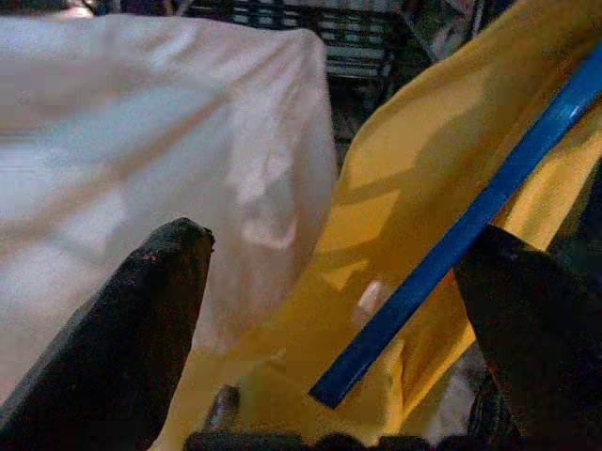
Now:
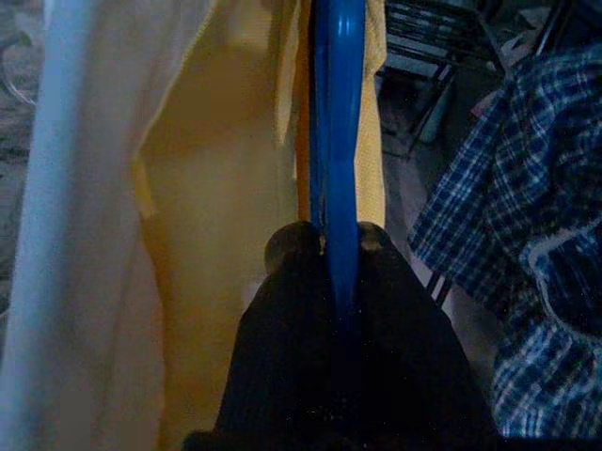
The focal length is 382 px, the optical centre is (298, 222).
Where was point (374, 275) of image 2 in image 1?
on the gripper
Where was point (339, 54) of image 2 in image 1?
moved
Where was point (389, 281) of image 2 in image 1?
on the gripper
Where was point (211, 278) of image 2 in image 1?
out of view
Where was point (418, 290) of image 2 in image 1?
on the gripper
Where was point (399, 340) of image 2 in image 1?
on the gripper
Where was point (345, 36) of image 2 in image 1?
moved
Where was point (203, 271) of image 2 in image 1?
out of view
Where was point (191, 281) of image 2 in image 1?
out of view
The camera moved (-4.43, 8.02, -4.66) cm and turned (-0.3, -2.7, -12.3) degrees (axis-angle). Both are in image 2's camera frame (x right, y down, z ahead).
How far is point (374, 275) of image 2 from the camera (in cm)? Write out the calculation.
Match in image 1: it moves with the camera, so can't triangulate
Estimated depth ≈ 7.2 cm
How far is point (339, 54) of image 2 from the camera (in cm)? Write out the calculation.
Match in image 1: it moved, so can't triangulate
Estimated depth ≈ 7.0 cm
